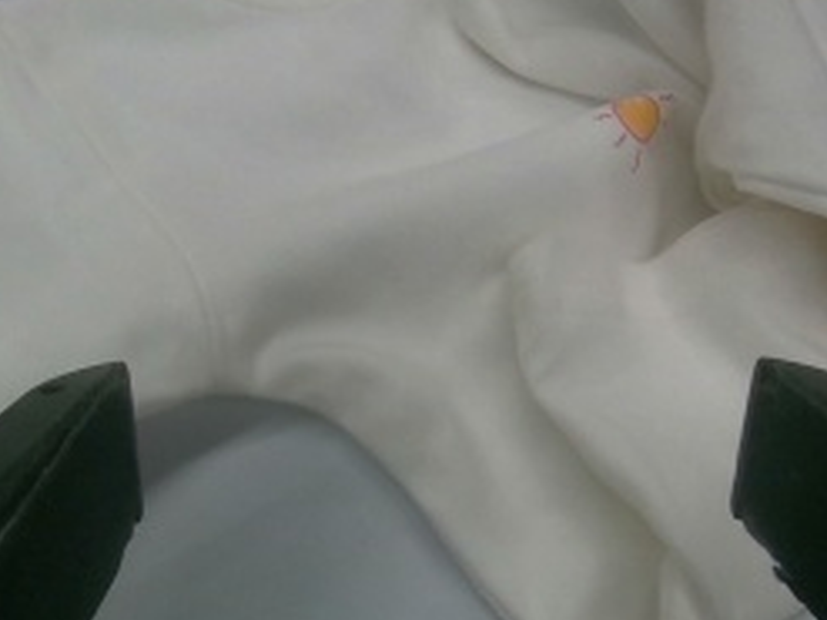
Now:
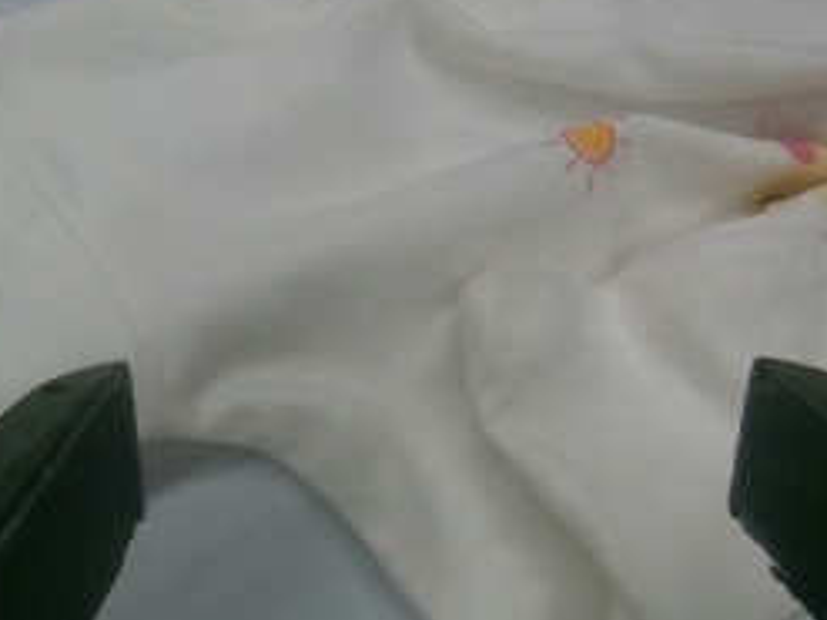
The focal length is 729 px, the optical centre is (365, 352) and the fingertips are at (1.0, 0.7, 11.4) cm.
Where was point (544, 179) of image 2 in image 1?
[593, 153]
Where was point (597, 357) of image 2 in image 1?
[642, 331]
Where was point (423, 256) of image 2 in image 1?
[474, 225]
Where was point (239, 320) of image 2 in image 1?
[295, 280]
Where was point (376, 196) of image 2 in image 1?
[426, 165]
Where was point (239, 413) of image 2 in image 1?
[295, 371]
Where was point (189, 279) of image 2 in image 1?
[245, 240]
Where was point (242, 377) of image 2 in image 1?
[299, 336]
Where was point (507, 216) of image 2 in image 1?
[556, 188]
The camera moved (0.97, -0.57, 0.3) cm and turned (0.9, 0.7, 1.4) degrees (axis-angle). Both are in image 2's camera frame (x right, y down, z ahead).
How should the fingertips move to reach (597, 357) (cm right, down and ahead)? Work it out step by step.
Same point in image 1: (642, 331)
Lens distortion: small
Without the rotation = (642, 331) rotated by (-0.9, -0.7, -1.4) degrees = (631, 336)
Disparity in x = 631 - 597 = 34 px
Pixels from centre = 631 - 365 = 266 px
Depth = (focal length * move right - pixels from centre * move ahead) / disparity = (729 * 0.97 - 266 * 0.3) / 34 = (707.13 - 79.8) / 34 = 627.33 / 34 = 18.5 cm
Right of the camera = (x - centre x) * depth / focal length = (597 - 365) * 18.5 / 729 = 5.9 cm
Down from the camera = (y - centre y) * depth / focal length = (357 - 352) * 18.5 / 729 = 0.1 cm
From the fingertips = (right, down, depth) - fingertips = (5.9, 0.1, 18.5) - (1.0, 0.7, 11.4) = (4.9, -0.6, 7.1) cm
Between the fingers? no
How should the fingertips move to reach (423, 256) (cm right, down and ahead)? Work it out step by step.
Same point in image 1: (474, 225)
Lens distortion: small
Without the rotation = (474, 225) rotated by (-0.9, -0.7, -1.4) degrees = (462, 234)
Disparity in x = 462 - 423 = 39 px
Pixels from centre = 462 - 365 = 97 px
Depth = (focal length * move right - pixels from centre * move ahead) / disparity = (729 * 0.97 - 97 * 0.3) / 39 = (707.13 - 29.1) / 39 = 678.03 / 39 = 17.4 cm
Right of the camera = (x - centre x) * depth / focal length = (423 - 365) * 17.4 / 729 = 1.4 cm
Down from the camera = (y - centre y) * depth / focal length = (256 - 352) * 17.4 / 729 = -2.3 cm
From the fingertips = (right, down, depth) - fingertips = (1.4, -2.3, 17.4) - (1.0, 0.7, 11.4) = (0.4, -3.0, 6.0) cm
Between the fingers? no
